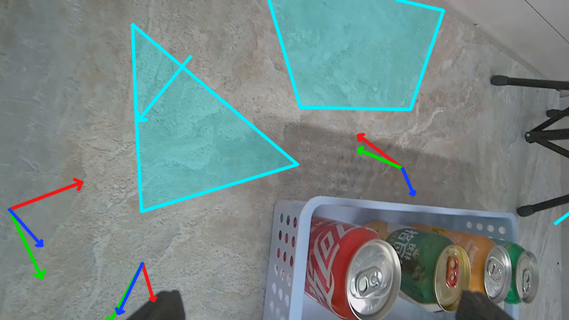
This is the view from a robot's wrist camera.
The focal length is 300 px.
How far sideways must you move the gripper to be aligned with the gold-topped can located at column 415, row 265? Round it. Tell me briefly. Probably 8 cm to the right.
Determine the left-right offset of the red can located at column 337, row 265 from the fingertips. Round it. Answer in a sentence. It comes to 1 cm to the right.
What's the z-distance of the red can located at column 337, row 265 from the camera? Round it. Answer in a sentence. The depth is 21 cm.
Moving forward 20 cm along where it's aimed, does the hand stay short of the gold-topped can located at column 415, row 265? No.
